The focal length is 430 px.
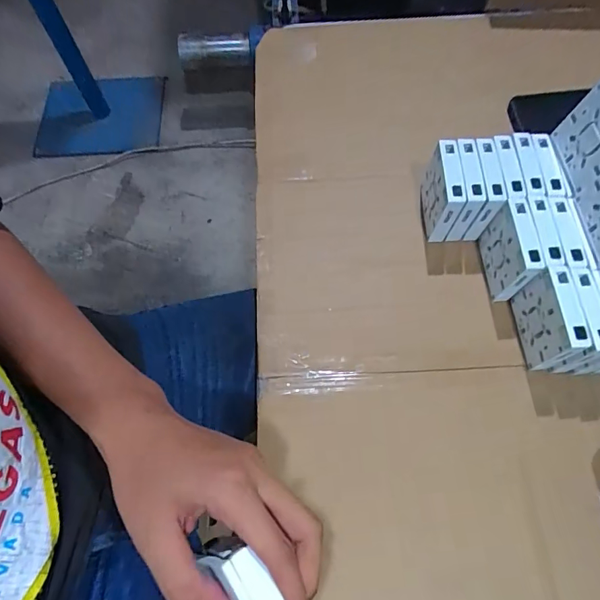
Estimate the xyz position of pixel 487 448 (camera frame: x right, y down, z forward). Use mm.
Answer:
(196, 155, 450)

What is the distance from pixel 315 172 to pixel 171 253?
35.81 inches

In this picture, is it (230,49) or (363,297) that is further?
(230,49)

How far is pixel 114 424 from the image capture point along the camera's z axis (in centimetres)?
27.8

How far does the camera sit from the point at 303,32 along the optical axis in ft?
2.307

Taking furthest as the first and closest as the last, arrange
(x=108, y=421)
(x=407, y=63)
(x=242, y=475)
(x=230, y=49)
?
(x=230, y=49) > (x=407, y=63) > (x=108, y=421) > (x=242, y=475)

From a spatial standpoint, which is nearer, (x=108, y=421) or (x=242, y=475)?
(x=242, y=475)

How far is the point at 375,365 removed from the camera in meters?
0.483

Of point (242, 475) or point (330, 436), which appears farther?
point (330, 436)

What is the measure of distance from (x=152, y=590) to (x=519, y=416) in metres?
0.390

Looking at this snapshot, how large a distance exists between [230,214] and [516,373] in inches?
42.69

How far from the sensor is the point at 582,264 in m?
0.435

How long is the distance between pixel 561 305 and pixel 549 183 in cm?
14.8

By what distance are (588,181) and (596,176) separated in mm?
12

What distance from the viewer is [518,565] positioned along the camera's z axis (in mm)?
414

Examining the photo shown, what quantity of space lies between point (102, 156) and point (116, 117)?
0.525ft

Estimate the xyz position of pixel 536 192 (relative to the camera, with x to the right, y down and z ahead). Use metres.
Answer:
(0.260, -0.118, 0.472)

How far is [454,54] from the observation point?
73.8cm

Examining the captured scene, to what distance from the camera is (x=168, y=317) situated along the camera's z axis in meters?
0.508

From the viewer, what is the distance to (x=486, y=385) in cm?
47.1

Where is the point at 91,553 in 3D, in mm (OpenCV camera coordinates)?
(-156, 190, 323)

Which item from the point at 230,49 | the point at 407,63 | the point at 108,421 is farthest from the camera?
the point at 230,49

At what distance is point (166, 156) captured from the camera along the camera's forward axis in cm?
153.4
